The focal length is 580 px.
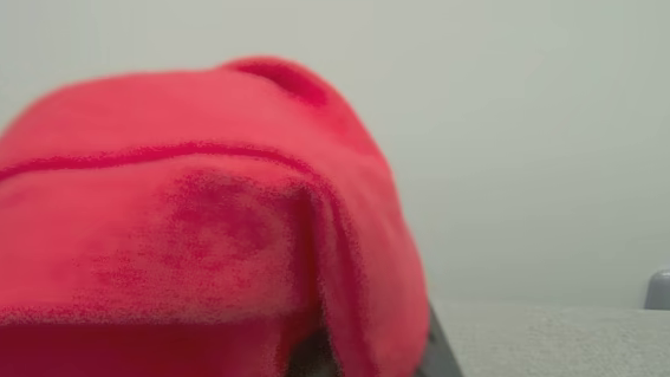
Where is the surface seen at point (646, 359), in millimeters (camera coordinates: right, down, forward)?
(201, 111, 355)

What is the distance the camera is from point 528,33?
64.6 cm

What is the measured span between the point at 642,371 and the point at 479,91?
1.338 ft

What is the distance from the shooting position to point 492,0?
64.2cm

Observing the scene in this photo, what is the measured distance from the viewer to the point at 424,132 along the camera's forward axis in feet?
2.330

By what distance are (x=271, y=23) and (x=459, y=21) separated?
22.0 cm

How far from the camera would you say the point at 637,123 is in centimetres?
65.7

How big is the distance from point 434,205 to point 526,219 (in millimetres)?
119

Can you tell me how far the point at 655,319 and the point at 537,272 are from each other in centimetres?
34.3

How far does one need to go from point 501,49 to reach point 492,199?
18.6cm

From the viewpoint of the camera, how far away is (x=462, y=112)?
693 millimetres

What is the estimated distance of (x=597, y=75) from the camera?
0.647 meters

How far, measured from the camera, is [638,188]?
683mm

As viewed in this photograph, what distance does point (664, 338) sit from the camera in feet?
1.251

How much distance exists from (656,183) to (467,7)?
1.026 ft

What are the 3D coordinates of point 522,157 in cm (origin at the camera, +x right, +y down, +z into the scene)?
(23.1, -3.7, 69.8)

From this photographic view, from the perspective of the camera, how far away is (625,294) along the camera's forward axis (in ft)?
2.416

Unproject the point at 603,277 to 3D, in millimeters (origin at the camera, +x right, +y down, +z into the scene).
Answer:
(353, 117, 733)

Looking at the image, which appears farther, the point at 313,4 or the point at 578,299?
the point at 578,299

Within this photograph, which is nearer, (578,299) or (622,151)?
(622,151)
